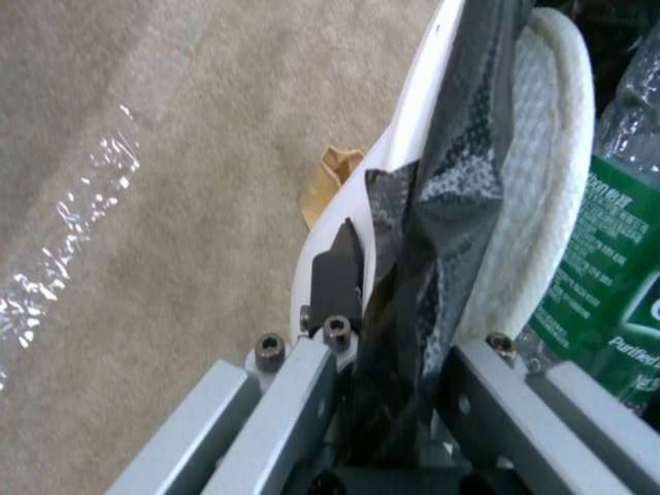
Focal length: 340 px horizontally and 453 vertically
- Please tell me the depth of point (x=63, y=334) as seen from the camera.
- Approx. 38.0cm
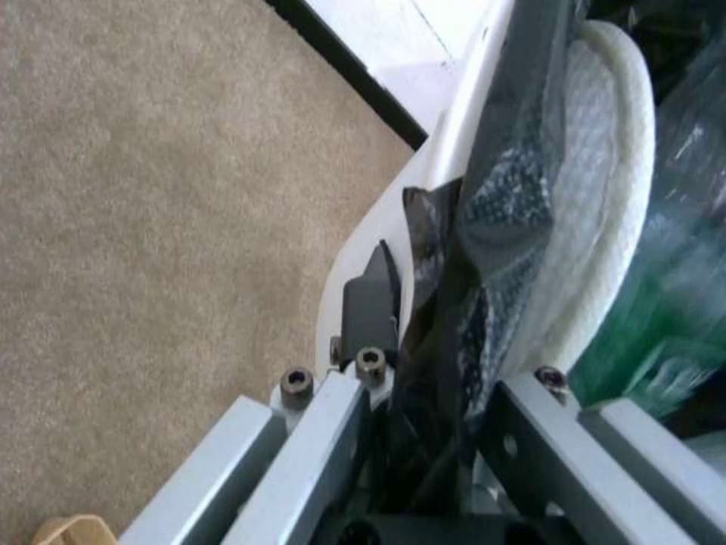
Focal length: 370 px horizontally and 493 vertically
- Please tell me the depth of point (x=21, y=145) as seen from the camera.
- Approx. 39.7cm
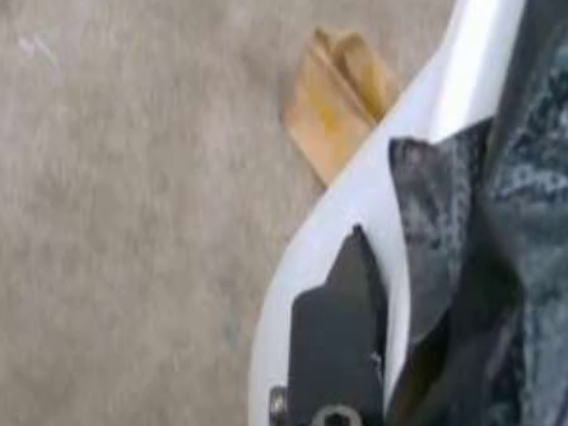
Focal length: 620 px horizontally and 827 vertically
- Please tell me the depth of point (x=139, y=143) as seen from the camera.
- Approx. 63.4cm
